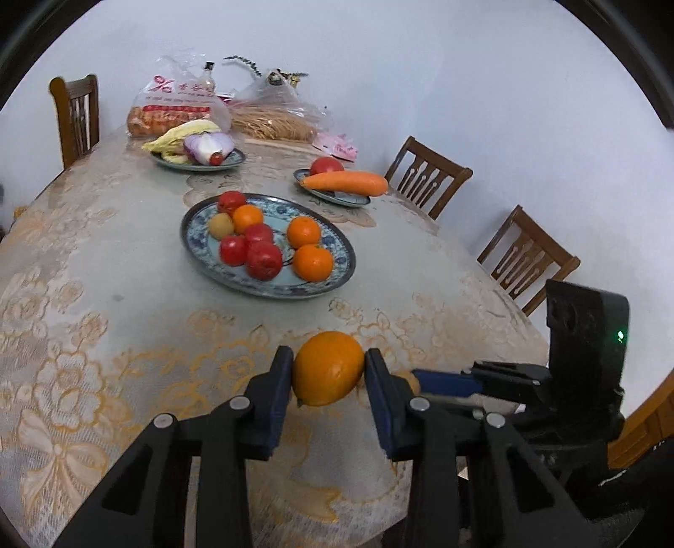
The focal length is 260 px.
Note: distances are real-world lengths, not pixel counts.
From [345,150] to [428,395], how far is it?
2.475ft

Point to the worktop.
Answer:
(126, 303)

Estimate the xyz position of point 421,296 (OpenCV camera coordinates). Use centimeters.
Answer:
(11.5, 1.0, 29.5)

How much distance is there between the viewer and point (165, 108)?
39.2 cm

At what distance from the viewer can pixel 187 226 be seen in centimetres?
20.6

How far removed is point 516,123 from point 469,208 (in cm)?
56.5

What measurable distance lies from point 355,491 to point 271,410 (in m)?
0.094

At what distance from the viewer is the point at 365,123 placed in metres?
1.264

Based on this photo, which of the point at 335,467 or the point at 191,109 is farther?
the point at 191,109

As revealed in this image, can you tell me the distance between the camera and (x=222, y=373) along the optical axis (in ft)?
0.469

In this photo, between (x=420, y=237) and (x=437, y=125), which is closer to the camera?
(x=420, y=237)

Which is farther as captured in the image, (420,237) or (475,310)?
(420,237)

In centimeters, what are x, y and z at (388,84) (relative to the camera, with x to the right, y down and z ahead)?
(36.3, -116.9, 111.2)

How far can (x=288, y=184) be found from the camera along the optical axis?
41.9 cm

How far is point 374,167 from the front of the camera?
1530 millimetres

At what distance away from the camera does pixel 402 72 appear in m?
1.065

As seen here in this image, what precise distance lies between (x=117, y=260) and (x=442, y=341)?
320 millimetres

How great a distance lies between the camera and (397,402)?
79 mm
